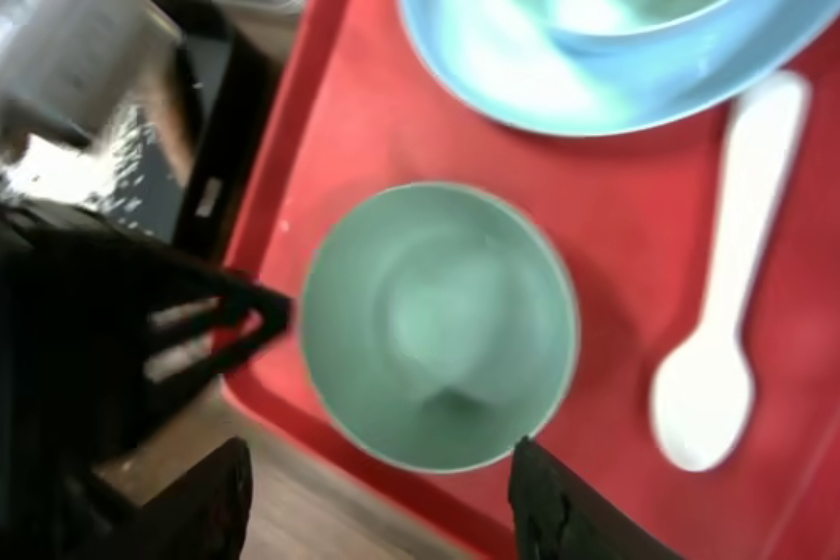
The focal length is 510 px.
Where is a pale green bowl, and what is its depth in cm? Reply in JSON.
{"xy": [442, 319], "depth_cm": 25.0}
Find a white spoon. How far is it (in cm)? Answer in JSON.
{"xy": [721, 333], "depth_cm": 19.7}
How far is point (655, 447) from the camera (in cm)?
21.4
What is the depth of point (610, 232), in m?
0.22
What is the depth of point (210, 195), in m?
0.29
